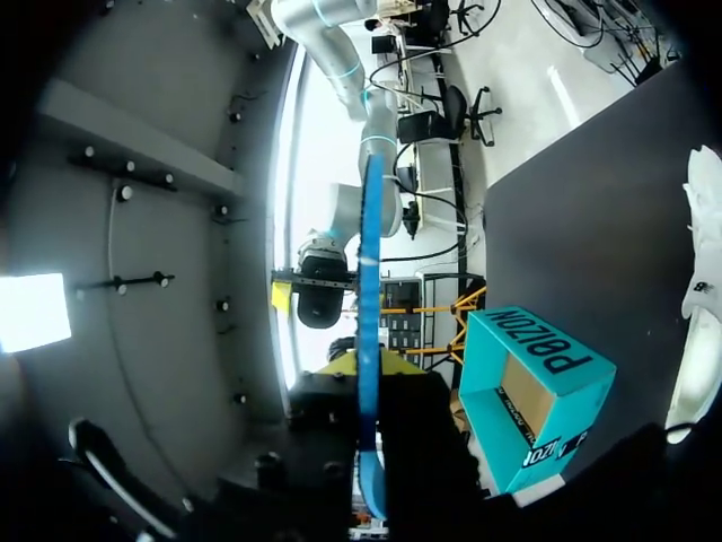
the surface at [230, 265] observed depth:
3.0 m
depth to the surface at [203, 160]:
2.1 m
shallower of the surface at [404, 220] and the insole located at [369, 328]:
The insole located at [369, 328]
